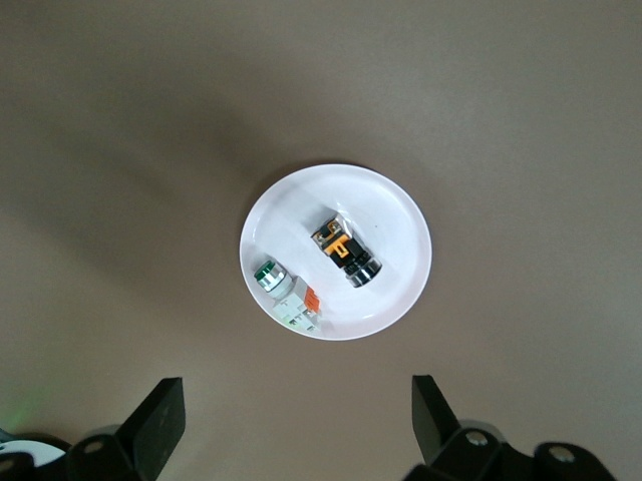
Operator: Side offset from my fingertips to the pale round plate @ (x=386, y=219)?
[1] 7.4 cm to the left
[2] 7.4 cm to the right
Robot: 2
Operator: How far in front of the tool tip does the pale round plate sit along the gripper's pointing direction, ignoring sideways offset?
[1] 10.7 cm
[2] 7.5 cm
[3] 15.2 cm
[4] 21.7 cm
Robot: 4
